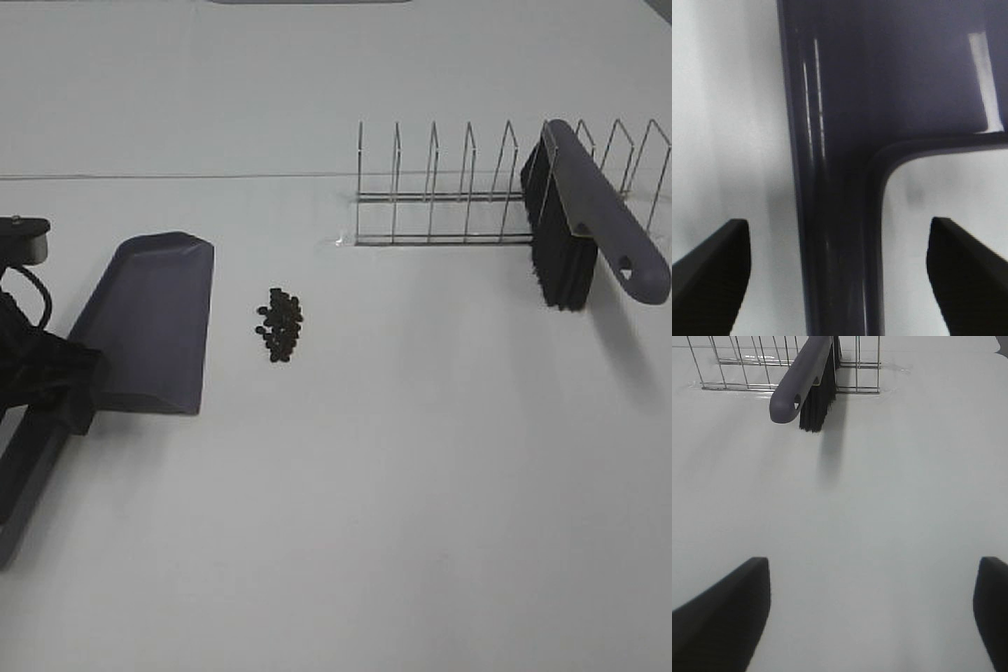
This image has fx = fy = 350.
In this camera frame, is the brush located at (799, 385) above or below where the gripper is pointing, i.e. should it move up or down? up
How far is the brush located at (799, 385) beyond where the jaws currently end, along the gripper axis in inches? 11.8
